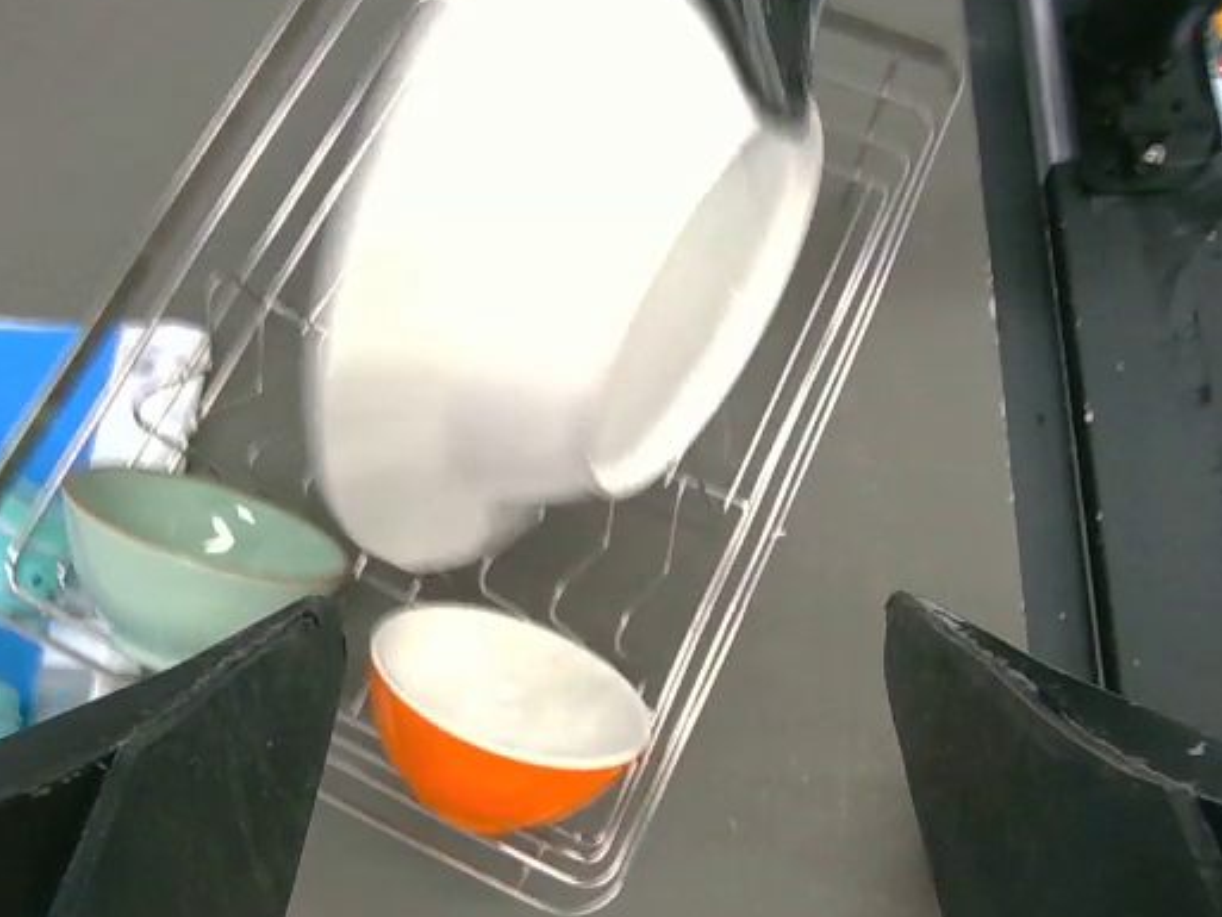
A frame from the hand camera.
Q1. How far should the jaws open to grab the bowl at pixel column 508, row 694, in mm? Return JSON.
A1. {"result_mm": 99}

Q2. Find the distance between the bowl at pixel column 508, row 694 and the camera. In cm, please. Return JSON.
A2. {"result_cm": 39.9}

